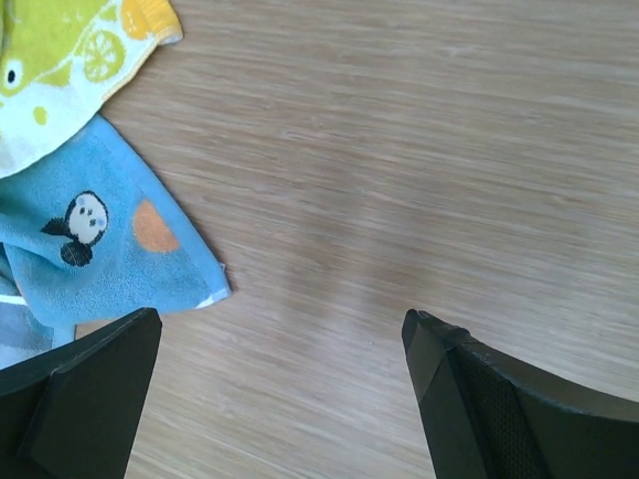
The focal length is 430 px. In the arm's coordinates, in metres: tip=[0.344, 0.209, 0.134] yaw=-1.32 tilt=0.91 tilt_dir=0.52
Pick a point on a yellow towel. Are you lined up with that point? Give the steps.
Yellow towel: at (71, 52)
Spot straight below the gripper: (346, 292)
Error right in the image ≈ -0.199 m
Error up in the image ≈ 0.168 m
Image right, in the arm's axes = (cos(yaw), sin(yaw)) = (cos(-1.32), sin(-1.32)) = (0.248, -0.969)
Image up, in the arm's axes = (-sin(yaw), cos(yaw)) = (0.969, 0.248)
Move = error right * image right + error up * image up = -0.199 * (0.248, -0.969) + 0.168 * (0.969, 0.248) = (0.113, 0.234) m
New position = tip + move = (0.344, 0.209) + (0.113, 0.234) = (0.457, 0.443) m
Length of the move = sqrt(0.113^2 + 0.234^2) = 0.260 m
Lined up (within 0.02 m)? 0.260 >= 0.02, so no
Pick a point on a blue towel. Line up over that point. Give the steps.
Blue towel: at (83, 234)
Spot straight below the gripper: (346, 292)
Error right in the image ≈ -0.195 m
Error up in the image ≈ 0.037 m
Image right, in the arm's axes = (cos(yaw), sin(yaw)) = (cos(-1.32), sin(-1.32)) = (0.248, -0.969)
Image up, in the arm's axes = (-sin(yaw), cos(yaw)) = (0.969, 0.248)
Move = error right * image right + error up * image up = -0.195 * (0.248, -0.969) + 0.037 * (0.969, 0.248) = (-0.013, 0.198) m
New position = tip + move = (0.344, 0.209) + (-0.013, 0.198) = (0.331, 0.407) m
Length of the move = sqrt((-0.013)^2 + 0.198^2) = 0.198 m
Lined up before moving (within 0.02 m)? 0.198 >= 0.02, so no
